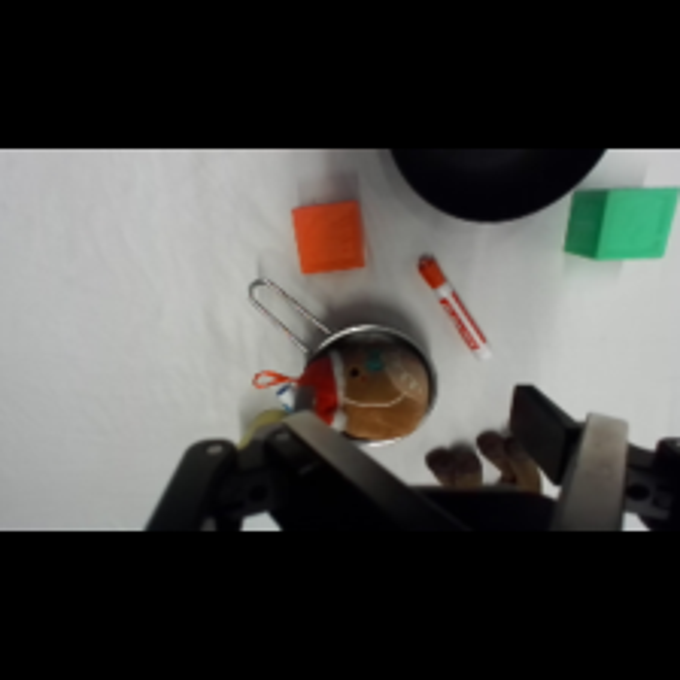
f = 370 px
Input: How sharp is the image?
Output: Slightly blurry, low resolution
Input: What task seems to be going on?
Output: The gripper seems to be placing a plush toy into, or taking it out of, a metal container with a handle.
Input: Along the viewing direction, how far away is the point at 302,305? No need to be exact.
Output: 0.38 m
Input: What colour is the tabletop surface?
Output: White or light grey
